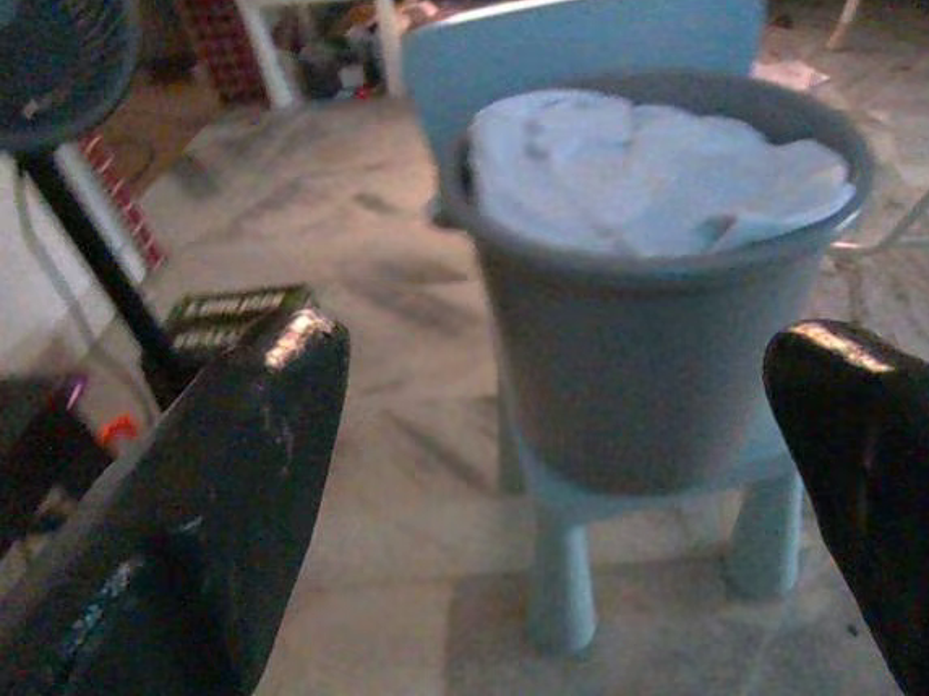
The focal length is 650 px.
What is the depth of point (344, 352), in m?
0.10
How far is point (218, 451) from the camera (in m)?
0.06
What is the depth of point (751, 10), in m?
0.67
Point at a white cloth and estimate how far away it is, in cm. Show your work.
Pixel: (581, 169)
Opposite edges: (470, 151), (834, 212)
Apparent size = √((834 - 470)² + (212 - 151)²) = 369 px
Physical size ≈ 25.7 cm
Depth = focal length · physical size / apparent size = 650 · 25.7 / 369 = 45.3 cm
